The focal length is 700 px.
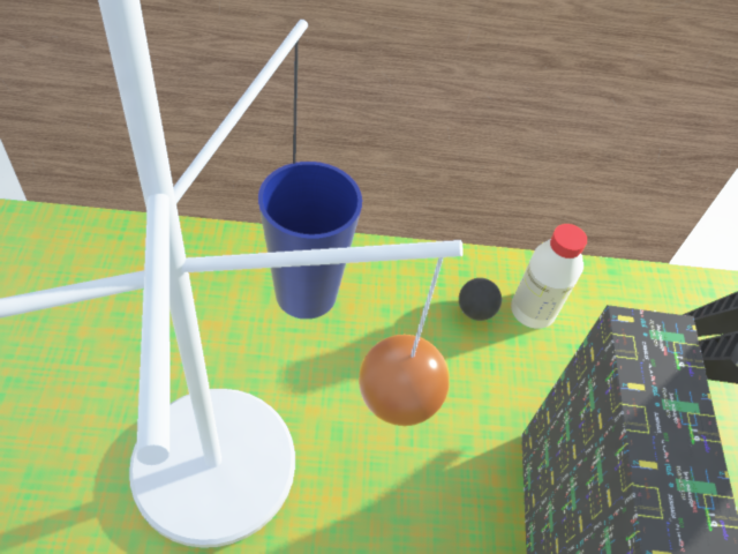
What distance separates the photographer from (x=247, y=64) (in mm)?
901

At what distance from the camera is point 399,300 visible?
28.06 inches

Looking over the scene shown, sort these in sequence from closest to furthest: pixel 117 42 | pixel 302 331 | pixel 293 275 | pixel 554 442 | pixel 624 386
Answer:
pixel 117 42 < pixel 624 386 < pixel 293 275 < pixel 554 442 < pixel 302 331

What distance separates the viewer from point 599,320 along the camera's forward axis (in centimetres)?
48.0

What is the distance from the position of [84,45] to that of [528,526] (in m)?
0.766

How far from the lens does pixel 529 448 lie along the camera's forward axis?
604 mm

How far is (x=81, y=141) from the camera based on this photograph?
102.1cm

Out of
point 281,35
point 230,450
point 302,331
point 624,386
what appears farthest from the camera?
point 281,35

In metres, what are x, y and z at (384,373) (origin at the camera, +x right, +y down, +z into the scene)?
(0.009, 0.057, 0.412)

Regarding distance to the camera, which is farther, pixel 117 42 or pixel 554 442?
pixel 554 442

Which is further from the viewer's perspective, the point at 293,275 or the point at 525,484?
the point at 525,484

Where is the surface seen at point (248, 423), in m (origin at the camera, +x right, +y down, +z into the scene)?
(-0.104, 0.125, 0.604)

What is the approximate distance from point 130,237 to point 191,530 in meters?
0.318

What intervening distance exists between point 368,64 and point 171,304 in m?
0.590

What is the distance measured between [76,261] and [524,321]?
45.2 centimetres

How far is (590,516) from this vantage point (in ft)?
1.469

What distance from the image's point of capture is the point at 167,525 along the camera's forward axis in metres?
0.547

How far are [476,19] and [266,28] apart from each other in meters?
0.254

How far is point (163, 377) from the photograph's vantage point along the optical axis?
22.8cm

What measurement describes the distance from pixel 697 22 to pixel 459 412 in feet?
1.808

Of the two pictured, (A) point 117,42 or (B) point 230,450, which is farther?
(B) point 230,450

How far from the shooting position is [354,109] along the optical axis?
95.2cm

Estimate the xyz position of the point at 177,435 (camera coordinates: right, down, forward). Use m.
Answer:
(-0.161, 0.133, 0.591)
